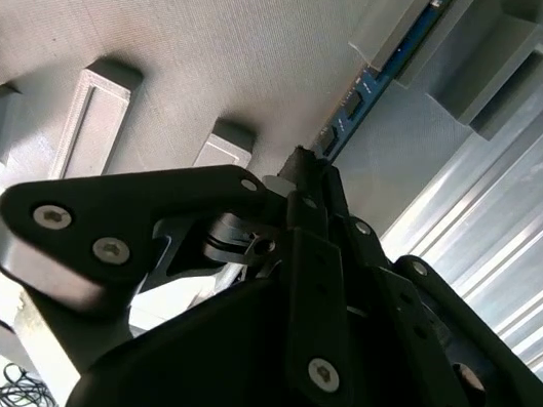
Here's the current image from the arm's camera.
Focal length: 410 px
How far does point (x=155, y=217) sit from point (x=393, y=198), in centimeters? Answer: 11.8 cm.
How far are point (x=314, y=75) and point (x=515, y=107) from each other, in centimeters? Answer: 6.8 cm.
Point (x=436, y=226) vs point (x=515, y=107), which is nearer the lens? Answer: Point (x=515, y=107).
